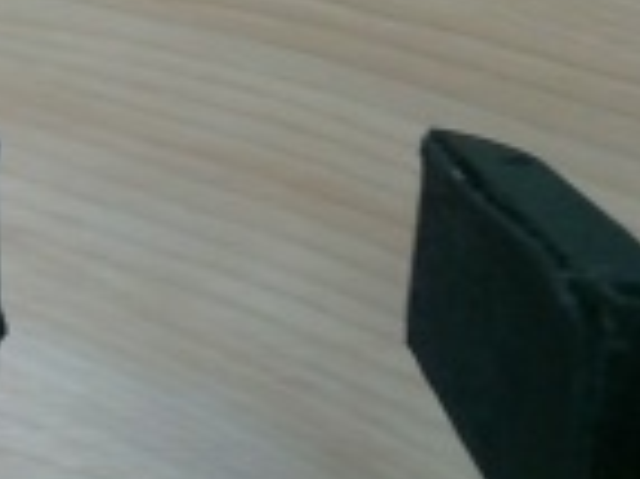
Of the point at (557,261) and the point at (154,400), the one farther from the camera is the point at (154,400).
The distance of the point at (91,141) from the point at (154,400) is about five centimetres.
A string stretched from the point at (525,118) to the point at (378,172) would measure three centimetres.
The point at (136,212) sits seventeen centimetres from the camera.
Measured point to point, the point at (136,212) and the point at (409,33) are seven centimetres apart.
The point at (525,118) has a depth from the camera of eighteen centimetres.
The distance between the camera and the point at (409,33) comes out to nineteen centimetres.
